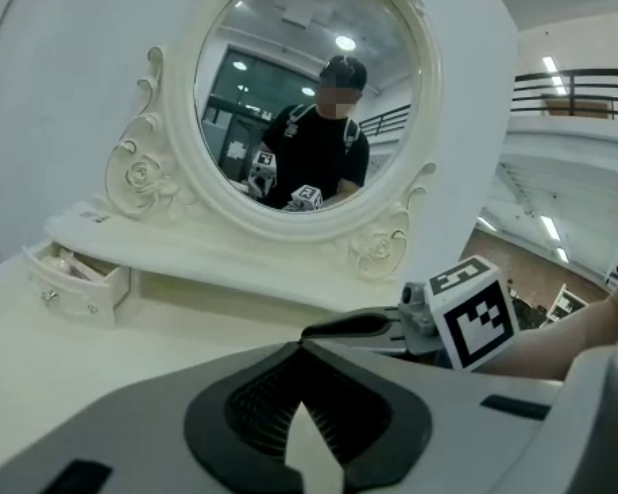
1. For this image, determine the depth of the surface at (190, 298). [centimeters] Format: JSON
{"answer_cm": 33.5}
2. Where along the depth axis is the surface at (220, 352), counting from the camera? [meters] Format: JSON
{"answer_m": 0.265}
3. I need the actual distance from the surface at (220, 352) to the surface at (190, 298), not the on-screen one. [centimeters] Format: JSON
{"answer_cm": 12.7}
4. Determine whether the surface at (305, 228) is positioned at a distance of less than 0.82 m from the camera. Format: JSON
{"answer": true}
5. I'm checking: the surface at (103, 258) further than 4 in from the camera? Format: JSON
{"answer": true}
